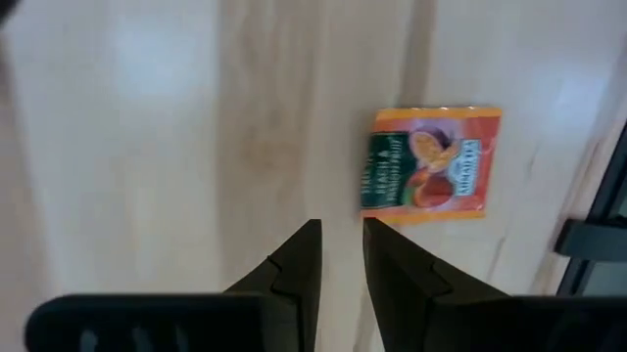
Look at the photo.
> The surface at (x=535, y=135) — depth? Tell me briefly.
The surface at (x=535, y=135) lies at roughly 18.1 cm from the camera.
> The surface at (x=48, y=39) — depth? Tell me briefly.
The surface at (x=48, y=39) lies at roughly 13.5 cm from the camera.
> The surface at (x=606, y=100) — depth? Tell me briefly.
The surface at (x=606, y=100) lies at roughly 17.9 cm from the camera.
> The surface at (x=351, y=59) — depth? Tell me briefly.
The surface at (x=351, y=59) lies at roughly 15.4 cm from the camera.
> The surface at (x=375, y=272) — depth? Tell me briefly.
The surface at (x=375, y=272) lies at roughly 8.7 cm from the camera.
